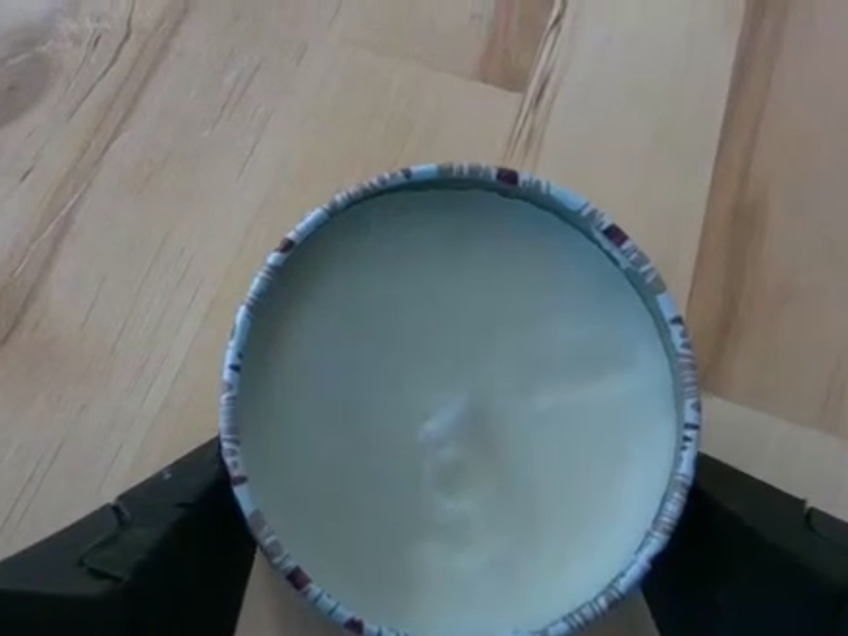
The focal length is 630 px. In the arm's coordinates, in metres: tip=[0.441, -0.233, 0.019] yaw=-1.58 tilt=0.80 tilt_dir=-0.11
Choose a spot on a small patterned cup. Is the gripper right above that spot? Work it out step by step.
Small patterned cup: pixel (460, 404)
Spot straight below the gripper: (434, 463)
Offset right in the image ~ -0.001 m
Offset up in the image ~ 0.002 m
Image right, in the arm's axes = (cos(yaw), sin(yaw)) = (cos(-1.58), sin(-1.58)) = (-0.009, -1.000)
Image up, in the arm's axes = (-sin(yaw), cos(yaw)) = (1.000, -0.009)
Move = offset right * image right + offset up * image up = -0.001 * (-0.009, -1.000) + 0.002 * (1.000, -0.009) = (0.002, 0.001) m
New position = tip + move = (0.441, -0.233) + (0.002, 0.001) = (0.443, -0.232) m
Length of the move = sqrt(0.002**2 + 0.001**2) = 0.002 m
Lined up (within 0.02 m)? 0.002 < 0.02, so yes
